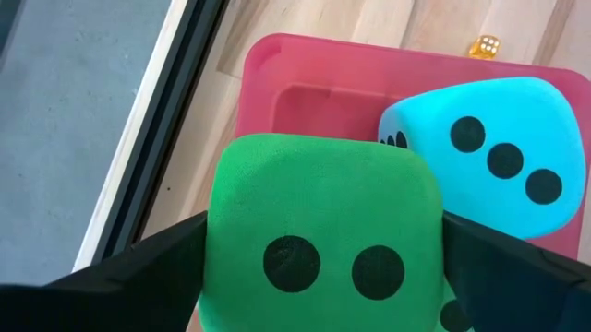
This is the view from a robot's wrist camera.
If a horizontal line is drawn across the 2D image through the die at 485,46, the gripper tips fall below it.
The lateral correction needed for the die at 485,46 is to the right.
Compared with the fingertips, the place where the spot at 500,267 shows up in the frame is lower.
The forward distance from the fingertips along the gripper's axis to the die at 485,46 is 132 millimeters.
